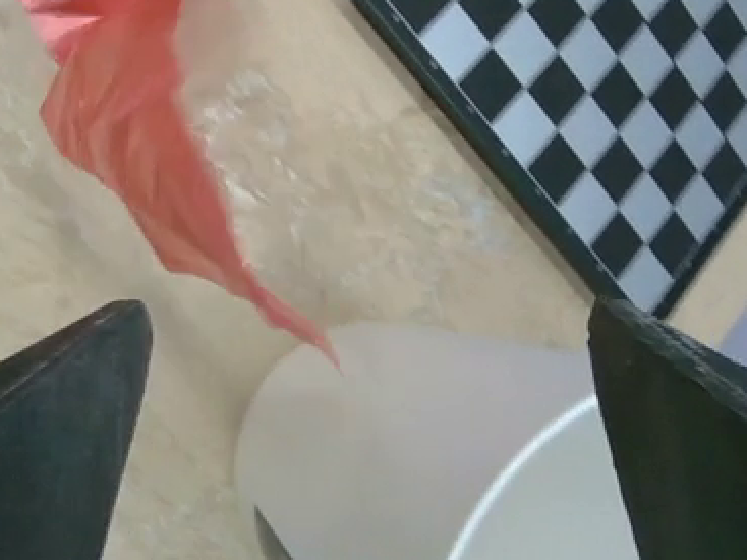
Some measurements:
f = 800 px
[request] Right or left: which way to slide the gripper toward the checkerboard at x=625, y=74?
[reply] right
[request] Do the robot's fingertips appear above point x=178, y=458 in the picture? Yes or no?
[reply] yes
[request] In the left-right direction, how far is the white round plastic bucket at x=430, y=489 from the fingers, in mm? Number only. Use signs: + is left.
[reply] -20
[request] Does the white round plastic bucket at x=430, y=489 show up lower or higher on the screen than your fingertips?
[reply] lower
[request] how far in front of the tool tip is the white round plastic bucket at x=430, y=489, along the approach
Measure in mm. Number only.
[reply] 16
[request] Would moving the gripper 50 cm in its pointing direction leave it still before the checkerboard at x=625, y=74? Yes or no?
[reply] no
